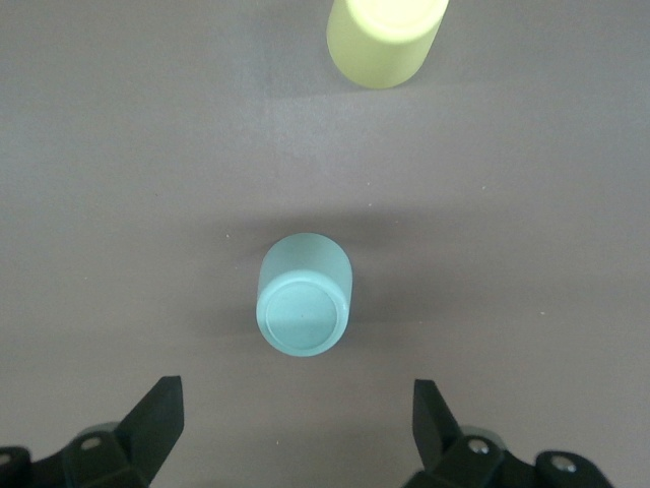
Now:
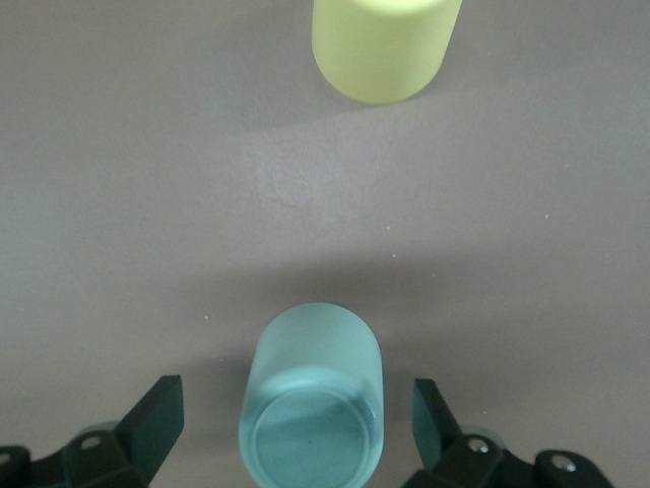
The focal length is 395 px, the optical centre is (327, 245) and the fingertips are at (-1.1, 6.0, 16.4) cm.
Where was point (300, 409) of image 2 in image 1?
[296, 296]
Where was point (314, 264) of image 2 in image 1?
[310, 205]
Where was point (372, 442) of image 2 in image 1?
[340, 321]
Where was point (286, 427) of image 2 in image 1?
[287, 306]
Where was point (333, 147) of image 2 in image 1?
[334, 118]
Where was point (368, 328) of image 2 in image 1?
[344, 253]
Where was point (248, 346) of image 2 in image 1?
[257, 259]
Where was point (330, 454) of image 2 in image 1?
[314, 324]
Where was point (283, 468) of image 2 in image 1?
[284, 330]
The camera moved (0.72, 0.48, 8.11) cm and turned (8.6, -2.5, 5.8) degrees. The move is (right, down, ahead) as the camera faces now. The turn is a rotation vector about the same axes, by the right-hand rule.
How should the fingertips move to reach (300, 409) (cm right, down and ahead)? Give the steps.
Same point in image 1: (296, 296)
Lens distortion: small
Corrected for the turn = (296, 296) rotated by (-8.6, 2.5, -5.8) degrees = (321, 360)
Disparity in y = 360 - 409 = -49 px
Pixels from centre = 360 - 245 = 115 px
Depth = (focal length × move down - pixels from centre × move ahead) / disparity = (395 × 0.48 - 115 × 8.11) / (-49) = (189.6 - 932.65) / (-49) = -743.05 / (-49) = 15.2 cm
Right of the camera = (x - centre x) × depth / focal length = (300 - 327) × 15.2 / 395 = -1.0 cm
Down from the camera = (y - centre y) × depth / focal length = (409 - 245) × 15.2 / 395 = 6.3 cm
Offset = (right, down, depth) - fingertips = (-1.0, 6.3, 15.2) - (-1.1, 6.0, 16.4) = (0.1, 0.3, -1.2) cm
Would closing now pinch that exact spot? yes
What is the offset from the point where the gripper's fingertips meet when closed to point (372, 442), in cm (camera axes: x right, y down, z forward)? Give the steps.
Same point in image 1: (340, 321)
Lens distortion: small
Corrected for the turn = (340, 321) rotated by (-8.6, 2.5, -5.8) degrees = (369, 382)
Disparity in y = 382 - 442 = -60 px
Pixels from centre = 382 - 245 = 137 px
Depth = (focal length × move down - pixels from centre × move ahead) / disparity = (395 × 0.48 - 137 × 8.11) / (-60) = (189.6 - 1111.07) / (-60) = -921.47 / (-60) = 15.4 cm
Right of the camera = (x - centre x) × depth / focal length = (372 - 327) × 15.4 / 395 = 1.8 cm
Down from the camera = (y - centre y) × depth / focal length = (442 - 245) × 15.4 / 395 = 7.7 cm
Offset = (right, down, depth) - fingertips = (1.8, 7.7, 15.4) - (-1.1, 6.0, 16.4) = (2.9, 1.7, -1.0) cm
Would closing now pinch that exact spot? maybe
